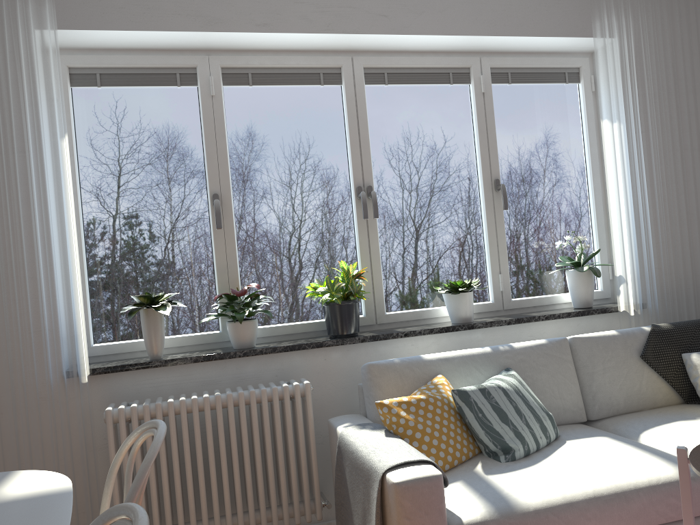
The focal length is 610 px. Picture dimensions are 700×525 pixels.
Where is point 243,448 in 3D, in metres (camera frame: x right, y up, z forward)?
(-0.47, -0.76, 2.64)

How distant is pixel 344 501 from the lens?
7.86 feet

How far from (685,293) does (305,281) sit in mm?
2133

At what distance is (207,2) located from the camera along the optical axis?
287 cm

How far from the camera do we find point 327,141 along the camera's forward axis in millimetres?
3260

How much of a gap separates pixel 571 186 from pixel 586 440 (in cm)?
168

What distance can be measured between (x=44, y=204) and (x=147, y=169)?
56 cm

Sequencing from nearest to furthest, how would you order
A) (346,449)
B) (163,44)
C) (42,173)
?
(346,449) < (42,173) < (163,44)

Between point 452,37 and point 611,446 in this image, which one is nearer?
point 611,446

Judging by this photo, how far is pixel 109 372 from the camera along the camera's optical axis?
2.68 m

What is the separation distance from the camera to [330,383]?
2962 millimetres

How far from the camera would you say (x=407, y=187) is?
11.0ft

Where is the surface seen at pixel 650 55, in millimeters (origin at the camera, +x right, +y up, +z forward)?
(1696, 1231, 3421)

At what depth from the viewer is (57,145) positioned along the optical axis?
263 cm

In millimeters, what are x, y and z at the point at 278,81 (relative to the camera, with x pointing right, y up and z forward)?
(-375, 1005, 3183)

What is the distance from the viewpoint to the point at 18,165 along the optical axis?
256 centimetres

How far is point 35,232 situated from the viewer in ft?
8.50

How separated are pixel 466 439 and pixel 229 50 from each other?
2.21m

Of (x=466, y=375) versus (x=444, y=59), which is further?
(x=444, y=59)

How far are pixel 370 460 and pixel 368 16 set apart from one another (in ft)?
7.16

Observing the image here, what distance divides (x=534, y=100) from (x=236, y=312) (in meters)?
2.15

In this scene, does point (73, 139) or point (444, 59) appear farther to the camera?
point (444, 59)

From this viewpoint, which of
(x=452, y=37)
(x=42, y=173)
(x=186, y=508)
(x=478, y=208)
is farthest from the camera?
(x=478, y=208)
